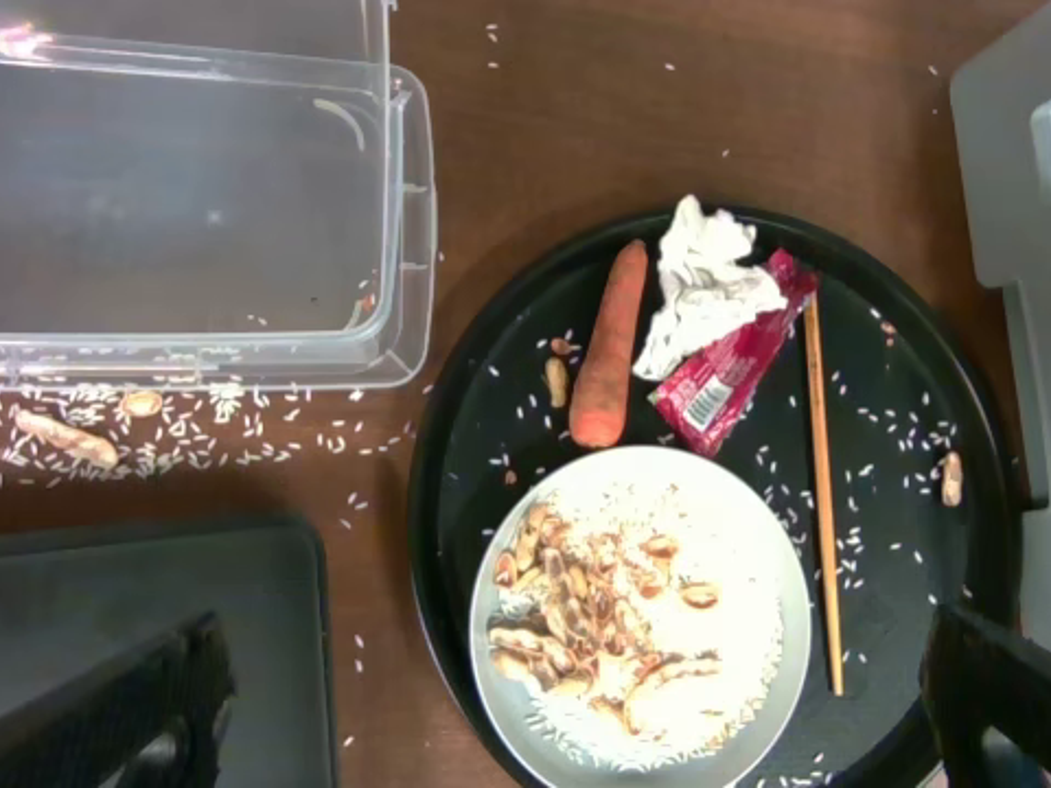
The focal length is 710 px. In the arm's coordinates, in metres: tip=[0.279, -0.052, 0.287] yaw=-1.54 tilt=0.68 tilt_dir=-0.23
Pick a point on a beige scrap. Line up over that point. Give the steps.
Beige scrap: at (71, 445)
Going straight down, the gripper lands at: (468, 566)
Gap right in the image ≈ -0.199 m
Gap up in the image ≈ 0.058 m
Image right, in the arm's axes = (cos(yaw), sin(yaw)) = (cos(-1.54), sin(-1.54)) = (0.031, -1.000)
Image up, in the arm's axes = (-sin(yaw), cos(yaw)) = (1.000, 0.031)
Move = gap right * image right + gap up * image up = -0.199 * (0.031, -1.000) + 0.058 * (1.000, 0.031) = (0.052, 0.201) m
Target = tip + move = (0.279, -0.052) + (0.052, 0.201) = (0.331, 0.149) m
Distance to move = sqrt(0.052^2 + 0.201^2) = 0.208 m
Already lined up (within 0.02 m)? 0.208 >= 0.02, so no
